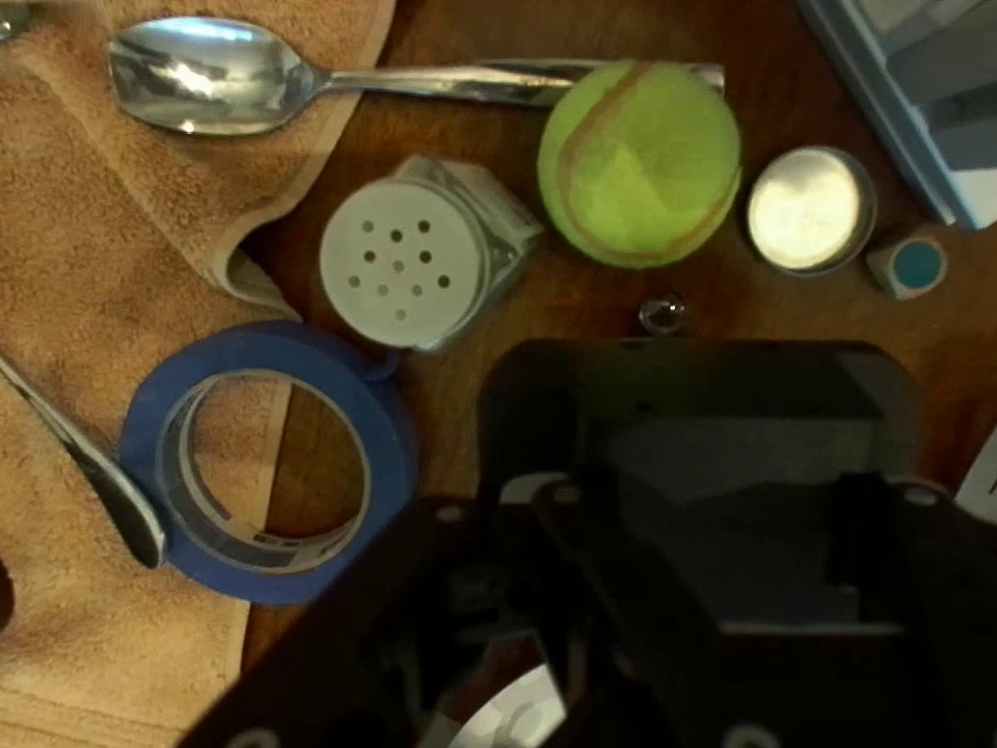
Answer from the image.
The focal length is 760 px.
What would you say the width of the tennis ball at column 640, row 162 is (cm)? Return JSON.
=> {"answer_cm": 6}
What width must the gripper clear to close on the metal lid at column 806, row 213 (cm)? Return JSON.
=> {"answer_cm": 5}
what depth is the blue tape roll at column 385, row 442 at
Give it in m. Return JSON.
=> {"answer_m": 0.28}
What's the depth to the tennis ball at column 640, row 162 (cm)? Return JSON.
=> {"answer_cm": 21}
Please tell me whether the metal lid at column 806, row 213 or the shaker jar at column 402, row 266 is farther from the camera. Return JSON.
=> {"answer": "metal lid"}
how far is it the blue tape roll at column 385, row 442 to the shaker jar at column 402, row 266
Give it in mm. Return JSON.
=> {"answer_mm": 112}
